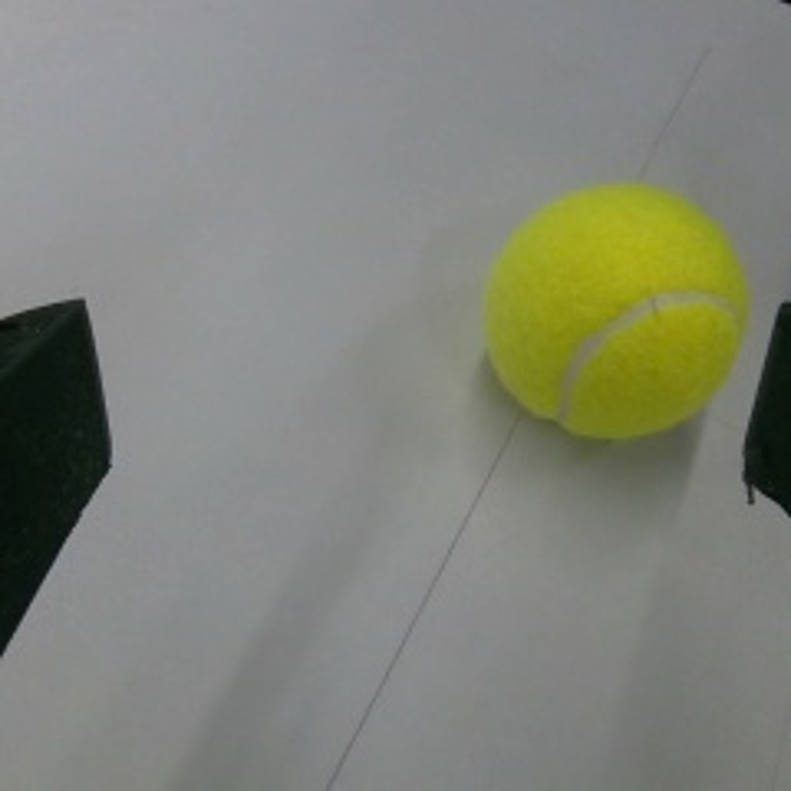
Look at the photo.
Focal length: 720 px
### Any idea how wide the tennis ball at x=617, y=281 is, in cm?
6.2 cm

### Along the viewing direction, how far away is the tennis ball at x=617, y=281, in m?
0.161 m

